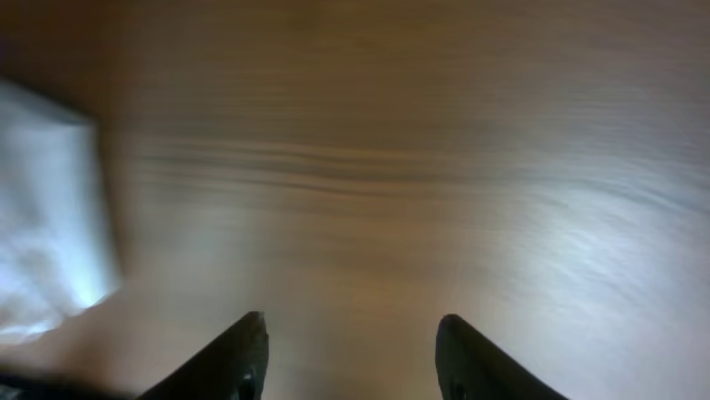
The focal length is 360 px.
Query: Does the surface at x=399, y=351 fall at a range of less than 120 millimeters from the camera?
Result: nope
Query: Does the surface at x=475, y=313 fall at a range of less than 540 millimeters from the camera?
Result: yep
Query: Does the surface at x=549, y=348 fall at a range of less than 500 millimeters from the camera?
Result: yep
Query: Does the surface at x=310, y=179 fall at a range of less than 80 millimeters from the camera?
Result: nope
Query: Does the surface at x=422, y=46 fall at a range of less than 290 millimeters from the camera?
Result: yep
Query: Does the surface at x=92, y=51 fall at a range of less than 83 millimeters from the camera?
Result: nope
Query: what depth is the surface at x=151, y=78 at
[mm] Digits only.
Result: 195
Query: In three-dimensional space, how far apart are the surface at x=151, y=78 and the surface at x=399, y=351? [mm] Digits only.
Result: 244
